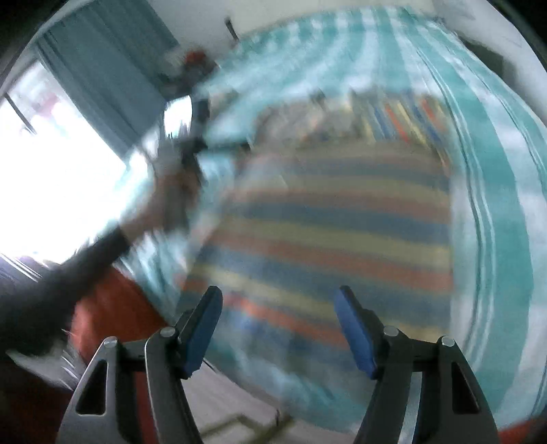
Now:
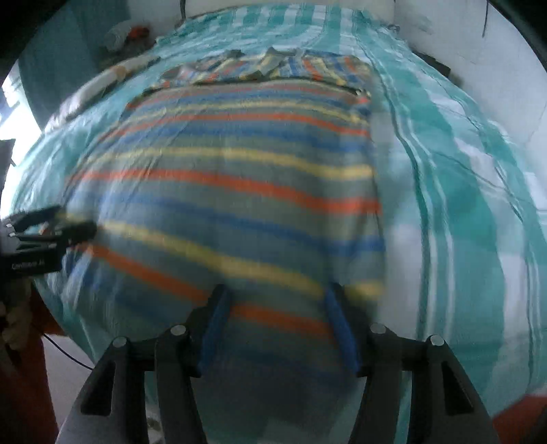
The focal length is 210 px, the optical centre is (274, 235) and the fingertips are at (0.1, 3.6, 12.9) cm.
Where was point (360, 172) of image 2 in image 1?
[441, 255]
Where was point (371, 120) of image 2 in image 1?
[450, 189]
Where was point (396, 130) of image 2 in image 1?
[470, 195]
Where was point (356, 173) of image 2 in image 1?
[438, 256]
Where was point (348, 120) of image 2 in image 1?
[437, 203]
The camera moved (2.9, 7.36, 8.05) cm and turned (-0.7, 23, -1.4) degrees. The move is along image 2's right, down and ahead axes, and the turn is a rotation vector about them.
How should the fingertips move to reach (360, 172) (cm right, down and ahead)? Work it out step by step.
Match in image 1: (441, 255)
Lens distortion: too large to triangulate
Depth by eye ≈ 14.7 cm
Right of the camera ≈ 6.6 cm
Down from the camera ≈ -4.8 cm
From the fingertips = (right, down, depth) - fingertips = (6.6, -4.8, 14.7) - (0.1, 3.6, 12.9) = (6.5, -8.4, 1.8) cm
Is that point where the fingertips would close? no
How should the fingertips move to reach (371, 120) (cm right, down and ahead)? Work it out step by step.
Match in image 1: (450, 189)
Lens distortion: too large to triangulate
Depth by eye ≈ 19.2 cm
Right of the camera ≈ 10.8 cm
Down from the camera ≈ -12.9 cm
From the fingertips = (right, down, depth) - fingertips = (10.8, -12.9, 19.2) - (0.1, 3.6, 12.9) = (10.7, -16.5, 6.3) cm
Is that point where the fingertips would close? no
